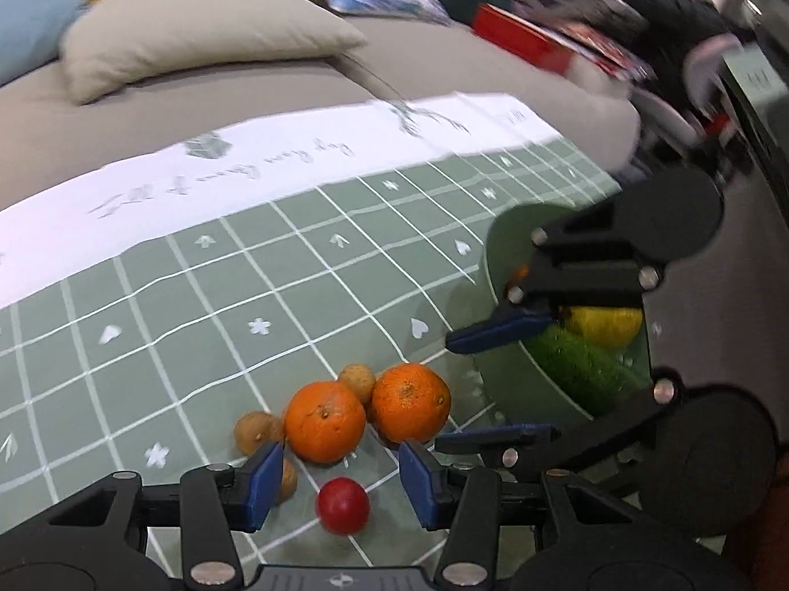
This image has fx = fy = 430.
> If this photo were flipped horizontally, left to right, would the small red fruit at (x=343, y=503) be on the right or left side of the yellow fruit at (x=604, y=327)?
right
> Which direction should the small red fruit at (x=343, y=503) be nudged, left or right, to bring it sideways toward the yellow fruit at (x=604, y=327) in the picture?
right
